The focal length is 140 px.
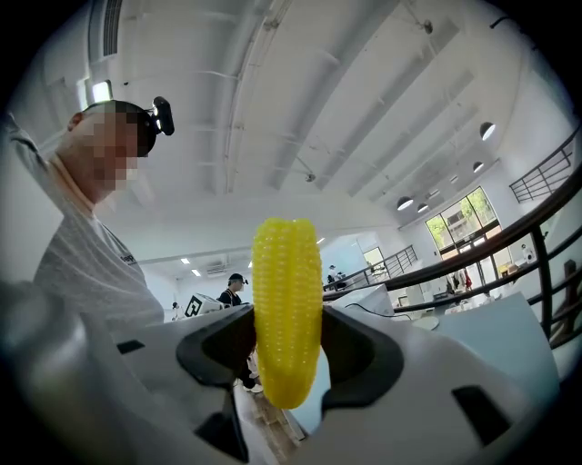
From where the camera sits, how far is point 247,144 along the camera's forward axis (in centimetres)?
208.6

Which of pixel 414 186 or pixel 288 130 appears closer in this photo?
pixel 288 130

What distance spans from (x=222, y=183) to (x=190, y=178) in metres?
0.67

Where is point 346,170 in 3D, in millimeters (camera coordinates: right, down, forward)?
(1626, -1889, 3554)

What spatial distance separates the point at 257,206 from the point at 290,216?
0.80 meters

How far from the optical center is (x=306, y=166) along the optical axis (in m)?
2.41

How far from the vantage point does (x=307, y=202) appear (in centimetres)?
358.1

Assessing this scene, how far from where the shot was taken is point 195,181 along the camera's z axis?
2.28 meters

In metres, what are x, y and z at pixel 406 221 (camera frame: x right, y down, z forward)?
(5.780, -0.746, 5.649)

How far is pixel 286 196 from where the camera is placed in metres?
3.35

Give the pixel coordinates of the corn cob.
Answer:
(285, 309)

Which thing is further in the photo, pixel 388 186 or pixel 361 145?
pixel 388 186

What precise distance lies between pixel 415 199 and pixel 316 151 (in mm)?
5803

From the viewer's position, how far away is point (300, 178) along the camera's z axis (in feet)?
10.84

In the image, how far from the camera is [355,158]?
124.88 inches

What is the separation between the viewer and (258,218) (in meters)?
2.85

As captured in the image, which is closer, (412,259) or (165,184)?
(165,184)

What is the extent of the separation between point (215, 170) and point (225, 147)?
1.489 feet
